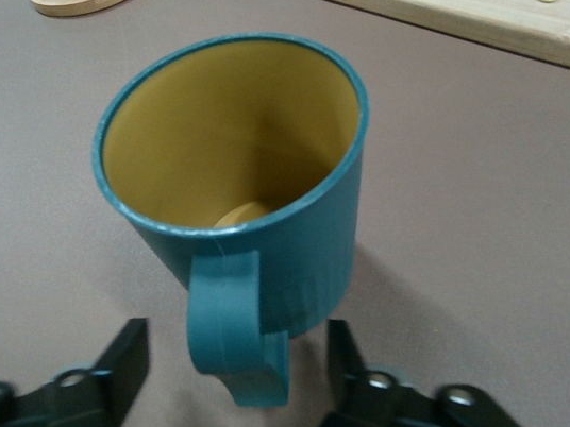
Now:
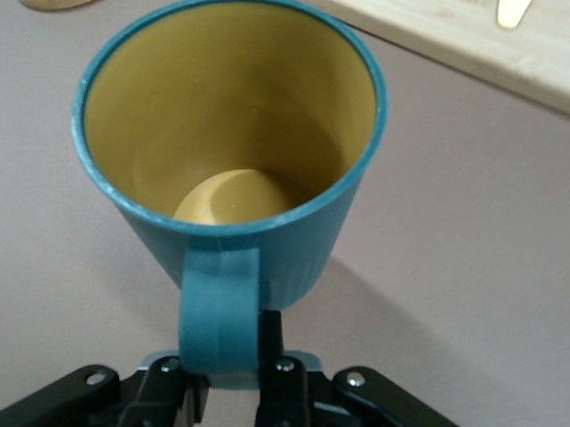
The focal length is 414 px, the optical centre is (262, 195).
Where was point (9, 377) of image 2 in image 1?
[5, 379]
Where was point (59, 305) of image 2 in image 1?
[67, 296]
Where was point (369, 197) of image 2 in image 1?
[417, 171]
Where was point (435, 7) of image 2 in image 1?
out of view
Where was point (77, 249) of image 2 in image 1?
[89, 236]
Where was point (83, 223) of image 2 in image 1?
[97, 210]
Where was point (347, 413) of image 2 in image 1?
on the gripper
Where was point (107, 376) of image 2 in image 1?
on the gripper
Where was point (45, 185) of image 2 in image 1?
[56, 174]
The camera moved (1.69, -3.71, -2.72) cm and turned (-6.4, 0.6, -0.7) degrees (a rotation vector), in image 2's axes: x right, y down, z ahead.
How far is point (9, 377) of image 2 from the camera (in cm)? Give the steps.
In image 1: (5, 379)
Lens distortion: small
With the camera's turn undone = (5, 379) rotated by (6.4, -0.6, 0.7) degrees = (8, 324)
Parallax in y = 324 − 377 = -53 px
Pixels from centre = 324 − 195 = 129 px
Depth = (focal length × move down − pixels from centre × move ahead) / parallax = (414 × (-3.71) − 129 × (-2.72)) / (-53) = (-1535.94 − (-350.88)) / (-53) = -1185.06 / (-53) = 22.4 cm
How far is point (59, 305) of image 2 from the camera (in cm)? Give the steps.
In image 1: (67, 296)
Lens distortion: small
With the camera's turn undone = (67, 296) rotated by (6.4, -0.6, 0.7) degrees = (65, 246)
Parallax in y = 246 − 305 = -59 px
Pixels from centre = 246 − 195 = 51 px
Depth = (focal length × move down − pixels from centre × move ahead) / parallax = (414 × (-3.71) − 51 × (-2.72)) / (-59) = (-1535.94 − (-138.72)) / (-59) = -1397.22 / (-59) = 23.7 cm
